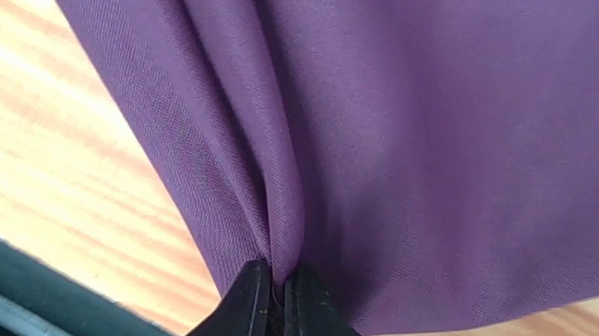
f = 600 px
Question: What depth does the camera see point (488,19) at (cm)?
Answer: 13.2 centimeters.

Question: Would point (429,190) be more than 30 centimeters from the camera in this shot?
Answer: Nope.

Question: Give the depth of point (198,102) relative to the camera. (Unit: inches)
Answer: 5.5 inches.

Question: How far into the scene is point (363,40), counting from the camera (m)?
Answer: 0.135 meters.

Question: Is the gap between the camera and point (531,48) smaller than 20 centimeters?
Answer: Yep.

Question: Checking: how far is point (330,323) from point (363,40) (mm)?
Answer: 66 millimeters.

